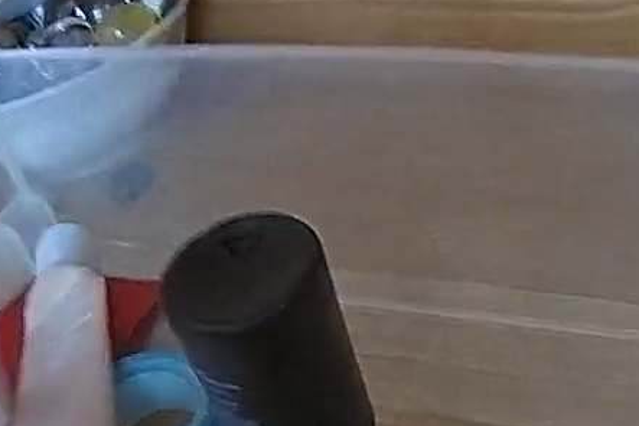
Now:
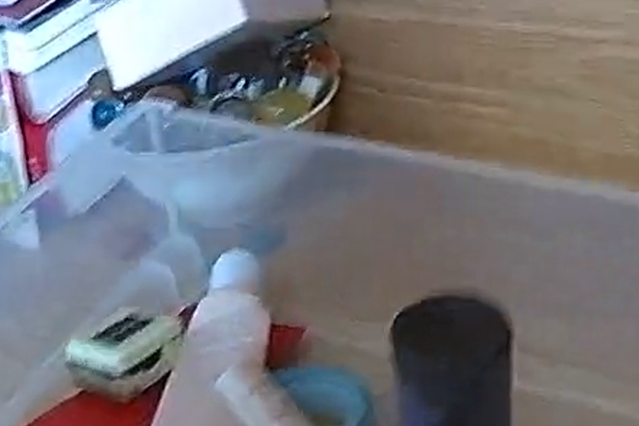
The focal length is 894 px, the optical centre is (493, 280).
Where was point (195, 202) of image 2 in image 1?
[38, 155]
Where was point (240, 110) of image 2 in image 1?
[75, 39]
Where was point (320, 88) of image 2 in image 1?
[165, 0]
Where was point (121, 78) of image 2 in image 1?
out of view
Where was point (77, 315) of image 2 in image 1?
out of view
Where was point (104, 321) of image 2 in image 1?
out of view
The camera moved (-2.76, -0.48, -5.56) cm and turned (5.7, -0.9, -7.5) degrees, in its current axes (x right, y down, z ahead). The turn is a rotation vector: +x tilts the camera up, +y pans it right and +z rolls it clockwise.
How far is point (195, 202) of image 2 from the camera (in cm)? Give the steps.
In image 1: (38, 155)
Lens distortion: too large to triangulate
Depth by eye ≈ 32.8 cm
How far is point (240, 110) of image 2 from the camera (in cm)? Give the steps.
In image 1: (75, 39)
Lens distortion: too large to triangulate
Depth by eye ≈ 33.8 cm
